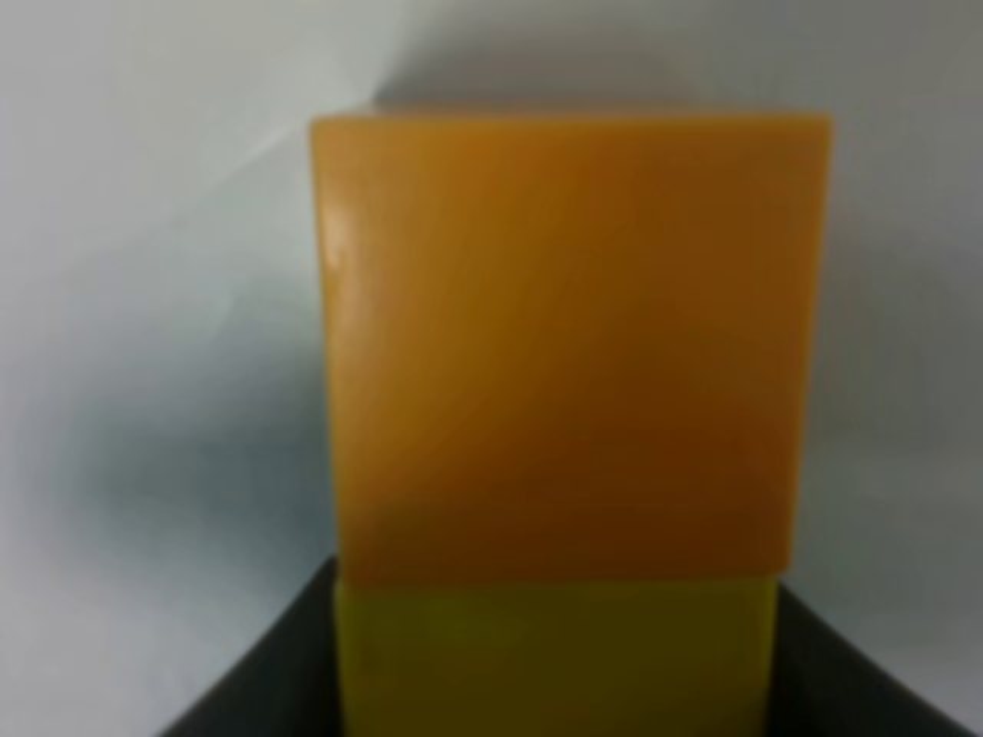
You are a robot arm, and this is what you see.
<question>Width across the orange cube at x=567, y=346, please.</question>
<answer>Around 1.9 in.</answer>
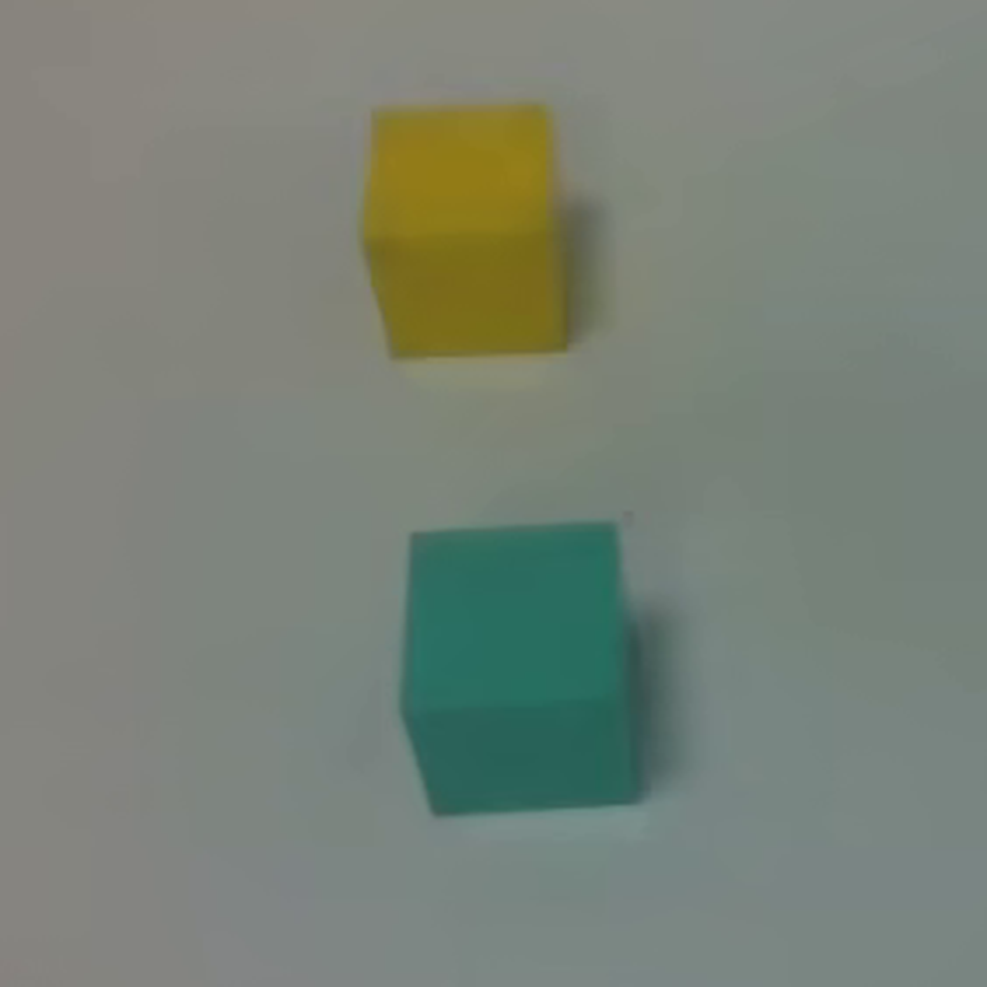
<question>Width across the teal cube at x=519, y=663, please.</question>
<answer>Around 1.6 in.</answer>
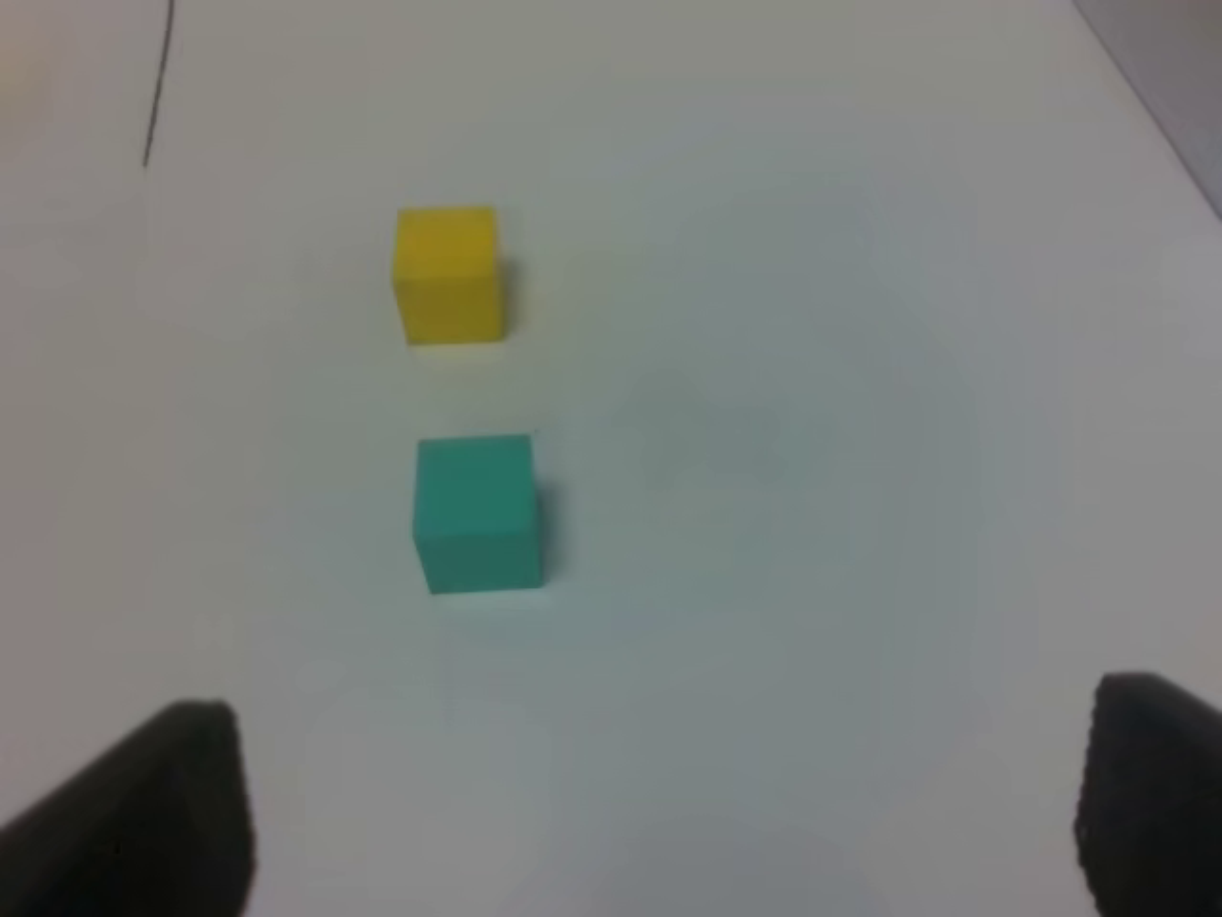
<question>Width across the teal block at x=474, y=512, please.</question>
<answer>Around 1.6 in.</answer>
